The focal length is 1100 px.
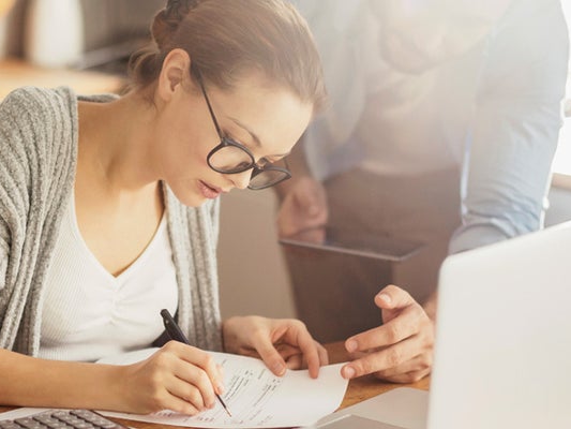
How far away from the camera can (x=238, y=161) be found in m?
1.25

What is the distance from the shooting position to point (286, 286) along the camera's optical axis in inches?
92.5

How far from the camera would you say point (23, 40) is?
3.10 meters

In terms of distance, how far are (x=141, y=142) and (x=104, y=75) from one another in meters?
1.53

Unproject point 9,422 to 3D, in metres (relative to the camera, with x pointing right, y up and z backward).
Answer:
(-0.27, -0.20, -1.06)

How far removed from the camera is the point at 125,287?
143cm

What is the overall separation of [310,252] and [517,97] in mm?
541

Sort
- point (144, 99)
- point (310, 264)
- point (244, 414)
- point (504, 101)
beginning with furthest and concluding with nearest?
point (310, 264), point (504, 101), point (144, 99), point (244, 414)

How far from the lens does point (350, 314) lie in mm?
2161

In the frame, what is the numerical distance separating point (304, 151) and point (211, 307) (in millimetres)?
588

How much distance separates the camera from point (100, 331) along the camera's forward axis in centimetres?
141

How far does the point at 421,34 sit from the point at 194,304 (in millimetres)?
712

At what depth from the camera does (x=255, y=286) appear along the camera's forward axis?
2322mm

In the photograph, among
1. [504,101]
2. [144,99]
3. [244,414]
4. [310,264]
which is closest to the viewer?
[244,414]

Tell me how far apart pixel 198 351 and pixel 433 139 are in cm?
94

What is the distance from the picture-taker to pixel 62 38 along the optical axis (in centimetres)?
303

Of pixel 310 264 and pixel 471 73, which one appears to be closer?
pixel 471 73

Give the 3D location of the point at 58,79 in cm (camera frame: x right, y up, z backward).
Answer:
(-58, 34, -277)

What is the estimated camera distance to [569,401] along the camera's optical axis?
1.03 m

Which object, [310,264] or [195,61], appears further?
[310,264]

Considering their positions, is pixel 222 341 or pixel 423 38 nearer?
pixel 222 341

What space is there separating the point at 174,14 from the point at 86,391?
47 centimetres

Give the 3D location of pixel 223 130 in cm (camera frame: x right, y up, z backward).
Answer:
(-7, 10, -125)
